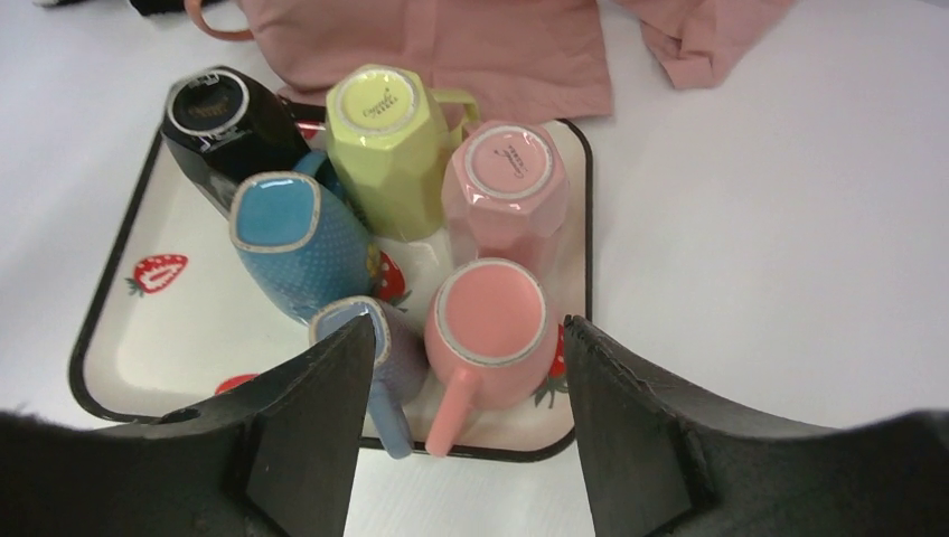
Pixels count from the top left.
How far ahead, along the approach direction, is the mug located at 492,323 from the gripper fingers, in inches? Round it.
2 in.
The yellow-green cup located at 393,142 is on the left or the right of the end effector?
Left.
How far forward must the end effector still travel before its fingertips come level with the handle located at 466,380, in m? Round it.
0.03 m.
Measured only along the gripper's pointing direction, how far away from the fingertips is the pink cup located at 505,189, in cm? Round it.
12 cm.
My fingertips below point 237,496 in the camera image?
No.
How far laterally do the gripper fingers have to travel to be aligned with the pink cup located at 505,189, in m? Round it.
0.02 m right.
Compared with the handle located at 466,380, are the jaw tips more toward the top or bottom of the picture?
Top.
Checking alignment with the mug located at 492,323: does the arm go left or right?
Right.
